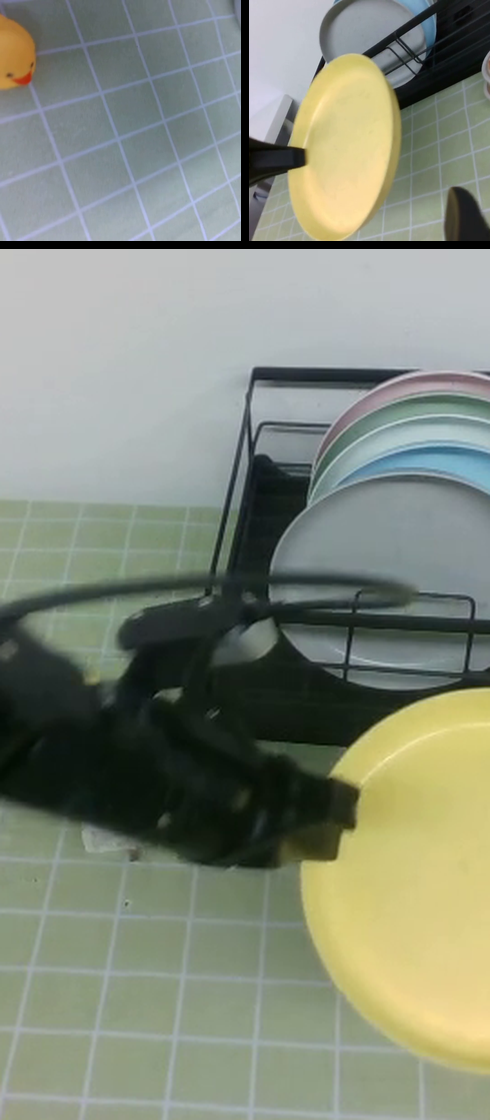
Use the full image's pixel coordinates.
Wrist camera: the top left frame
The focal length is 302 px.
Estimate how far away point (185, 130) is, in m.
0.29
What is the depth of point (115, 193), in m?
0.24
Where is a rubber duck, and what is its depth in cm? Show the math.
Pixel: (15, 52)
Edges: (18, 23), (18, 86)
Span in the image = 86 - 23 = 63 px
Real span ~ 4.4 cm
Depth = focal length * real span / span in the image = 302 * 4.4 / 63 = 21.1 cm
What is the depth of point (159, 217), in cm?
25.9
